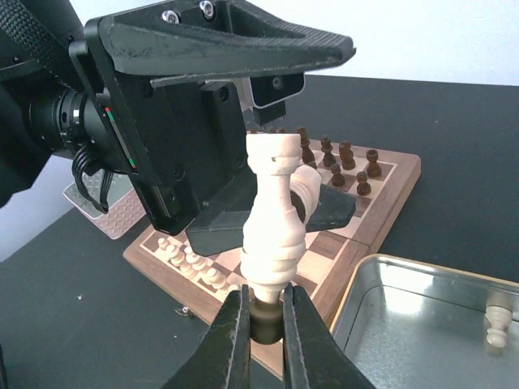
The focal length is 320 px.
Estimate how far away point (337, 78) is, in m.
0.641
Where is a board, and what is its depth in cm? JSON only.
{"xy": [334, 253], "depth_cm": 31.5}
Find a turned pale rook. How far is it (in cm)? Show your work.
Position in the image: (274, 246)
Endpoints: (247, 219), (299, 219)
Size in pixels = 299 - 247 = 52 px
Physical size: about 1.3 cm
Depth = focal length * physical size / size in pixels = 320 * 1.3 / 52 = 8.0 cm
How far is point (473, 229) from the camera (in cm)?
30.9
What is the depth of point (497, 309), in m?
0.236
